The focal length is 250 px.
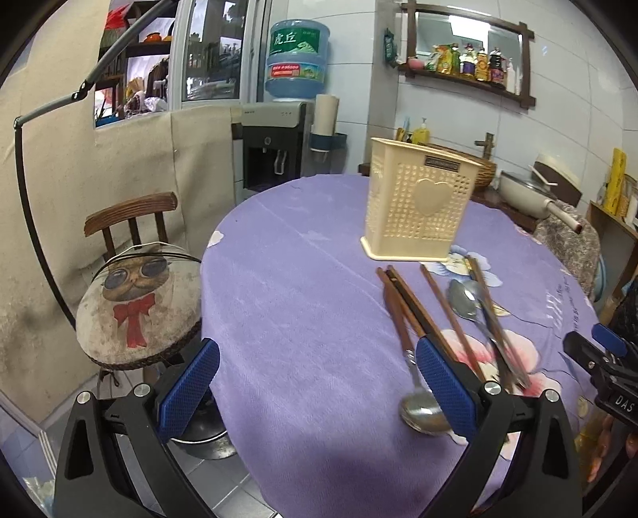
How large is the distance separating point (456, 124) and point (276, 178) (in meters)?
0.995

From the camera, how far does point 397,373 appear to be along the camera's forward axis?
0.180 metres

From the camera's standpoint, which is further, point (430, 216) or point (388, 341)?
point (430, 216)

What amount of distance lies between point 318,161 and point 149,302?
0.827 meters

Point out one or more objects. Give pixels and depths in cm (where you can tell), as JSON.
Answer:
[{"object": "water dispenser", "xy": [279, 148]}, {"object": "wooden-handled spoon", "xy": [415, 371]}, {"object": "cream perforated utensil holder", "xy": [419, 211], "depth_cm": 28.7}, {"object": "cat cushion", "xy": [140, 303], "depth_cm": 35.2}, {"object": "round purple tablecloth", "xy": [303, 319], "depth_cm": 22.7}]

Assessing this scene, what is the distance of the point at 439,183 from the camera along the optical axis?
26.2cm

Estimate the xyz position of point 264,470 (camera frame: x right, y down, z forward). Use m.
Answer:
(-0.037, 0.140, 0.123)

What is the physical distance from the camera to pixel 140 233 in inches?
29.04

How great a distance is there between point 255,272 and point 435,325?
0.207 meters

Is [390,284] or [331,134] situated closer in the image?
[390,284]

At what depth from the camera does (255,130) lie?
89.5 centimetres

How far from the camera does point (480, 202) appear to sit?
2.460 feet

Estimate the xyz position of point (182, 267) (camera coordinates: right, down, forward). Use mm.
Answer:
(-283, -1, 452)

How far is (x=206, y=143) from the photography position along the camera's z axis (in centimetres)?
83.8

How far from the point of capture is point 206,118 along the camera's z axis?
0.784 m

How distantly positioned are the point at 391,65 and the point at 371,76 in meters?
0.197

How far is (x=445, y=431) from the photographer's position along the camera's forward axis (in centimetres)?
13.0

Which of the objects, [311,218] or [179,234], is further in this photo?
[179,234]
